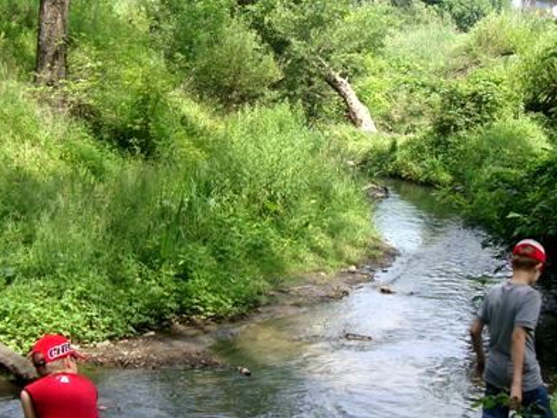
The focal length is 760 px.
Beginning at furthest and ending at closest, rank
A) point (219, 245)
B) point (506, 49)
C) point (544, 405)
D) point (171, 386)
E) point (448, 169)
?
1. point (506, 49)
2. point (448, 169)
3. point (219, 245)
4. point (171, 386)
5. point (544, 405)

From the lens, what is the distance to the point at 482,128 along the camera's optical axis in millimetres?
27604

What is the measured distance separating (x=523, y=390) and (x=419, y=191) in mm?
22051

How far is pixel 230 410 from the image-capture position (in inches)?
309

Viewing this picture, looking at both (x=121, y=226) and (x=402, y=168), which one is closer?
(x=121, y=226)

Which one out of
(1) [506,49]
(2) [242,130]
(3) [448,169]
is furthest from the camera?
(1) [506,49]

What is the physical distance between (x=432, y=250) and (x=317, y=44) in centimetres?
1385

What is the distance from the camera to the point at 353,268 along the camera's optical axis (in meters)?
14.8

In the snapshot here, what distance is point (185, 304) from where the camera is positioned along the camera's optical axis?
34.9 ft

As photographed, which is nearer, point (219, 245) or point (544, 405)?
point (544, 405)

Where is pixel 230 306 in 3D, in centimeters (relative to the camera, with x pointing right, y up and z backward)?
(-69, -143, -1111)

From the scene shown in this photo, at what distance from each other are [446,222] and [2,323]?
48.9ft

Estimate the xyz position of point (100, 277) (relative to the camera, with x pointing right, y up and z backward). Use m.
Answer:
(-2.32, -0.90, -9.95)

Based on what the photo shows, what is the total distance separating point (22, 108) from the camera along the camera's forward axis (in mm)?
13074

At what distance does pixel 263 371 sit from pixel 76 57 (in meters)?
9.19

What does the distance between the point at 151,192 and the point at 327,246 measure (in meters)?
4.26

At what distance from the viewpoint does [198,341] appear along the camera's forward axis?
1006 centimetres

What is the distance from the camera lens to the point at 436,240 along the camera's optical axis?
1860 cm

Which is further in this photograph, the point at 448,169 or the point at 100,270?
the point at 448,169

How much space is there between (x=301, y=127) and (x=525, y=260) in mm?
13298

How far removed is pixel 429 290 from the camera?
45.2 ft

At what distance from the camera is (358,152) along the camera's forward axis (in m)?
31.7

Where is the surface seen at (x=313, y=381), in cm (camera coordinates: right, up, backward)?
(42, -205, -893)
